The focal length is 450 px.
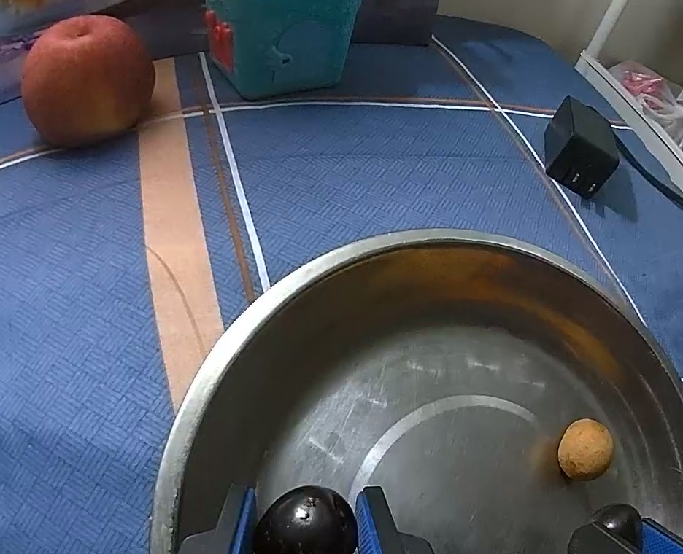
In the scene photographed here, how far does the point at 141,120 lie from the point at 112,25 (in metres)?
0.061

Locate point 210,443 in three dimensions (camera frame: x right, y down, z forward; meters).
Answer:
(-0.038, 0.048, 0.120)

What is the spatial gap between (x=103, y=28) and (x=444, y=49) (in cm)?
26.7

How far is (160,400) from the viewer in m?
0.144

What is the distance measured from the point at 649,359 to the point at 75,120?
0.298m

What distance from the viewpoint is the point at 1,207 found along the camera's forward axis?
0.182m

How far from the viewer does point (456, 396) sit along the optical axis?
0.171 metres

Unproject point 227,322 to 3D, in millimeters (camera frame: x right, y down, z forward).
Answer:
(-43, 17, 164)

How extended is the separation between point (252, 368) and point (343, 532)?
0.059m

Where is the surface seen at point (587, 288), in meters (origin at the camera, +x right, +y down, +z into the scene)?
(0.108, 0.000, 0.177)

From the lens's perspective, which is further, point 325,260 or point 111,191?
point 111,191

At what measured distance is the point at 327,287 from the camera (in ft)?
0.505

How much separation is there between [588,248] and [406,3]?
22.7 centimetres

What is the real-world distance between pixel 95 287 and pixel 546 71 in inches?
16.72

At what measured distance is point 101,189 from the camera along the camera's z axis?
19.4 centimetres

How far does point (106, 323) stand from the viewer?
6.13 inches

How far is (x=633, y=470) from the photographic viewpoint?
0.538 ft

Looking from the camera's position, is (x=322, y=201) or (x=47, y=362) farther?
(x=322, y=201)

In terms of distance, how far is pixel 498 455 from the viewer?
16.1cm

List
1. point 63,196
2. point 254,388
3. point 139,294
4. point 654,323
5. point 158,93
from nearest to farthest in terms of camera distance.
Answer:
1. point 254,388
2. point 139,294
3. point 63,196
4. point 654,323
5. point 158,93

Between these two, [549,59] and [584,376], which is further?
[549,59]

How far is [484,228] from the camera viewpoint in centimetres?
22.4

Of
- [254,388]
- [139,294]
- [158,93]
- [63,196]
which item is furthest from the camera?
[158,93]
